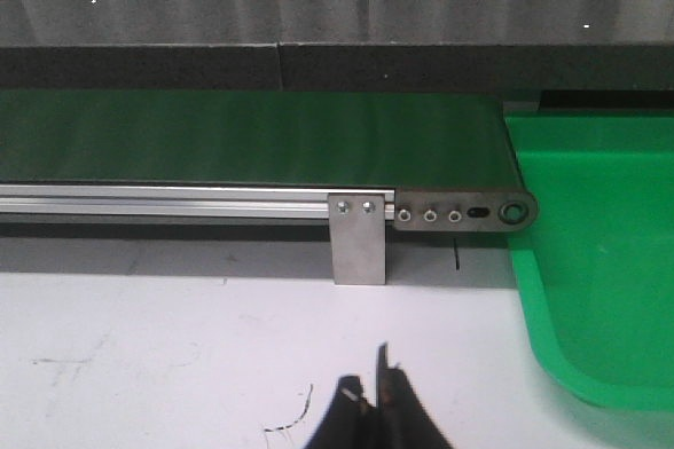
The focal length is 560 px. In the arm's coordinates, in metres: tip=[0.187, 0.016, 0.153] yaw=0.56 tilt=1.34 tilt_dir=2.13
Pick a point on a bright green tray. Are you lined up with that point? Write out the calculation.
Bright green tray: at (622, 262)
Going straight down, the gripper lands: below the image
Error right in the image ~ 0.165 m
Error up in the image ~ 0.237 m
Image right, in the arm's axes = (cos(yaw), sin(yaw)) = (cos(0.56), sin(0.56)) = (0.847, 0.531)
Image up, in the arm's axes = (-sin(yaw), cos(yaw)) = (-0.531, 0.847)
Move = error right * image right + error up * image up = 0.165 * (0.847, 0.531) + 0.237 * (-0.531, 0.847) = (0.014, 0.288) m
Target = tip + move = (0.187, 0.016) + (0.014, 0.288) = (0.201, 0.304) m
Distance to move = sqrt(0.014**2 + 0.288**2) = 0.288 m
Lined up (within 0.02 m)? 0.288 >= 0.02, so no
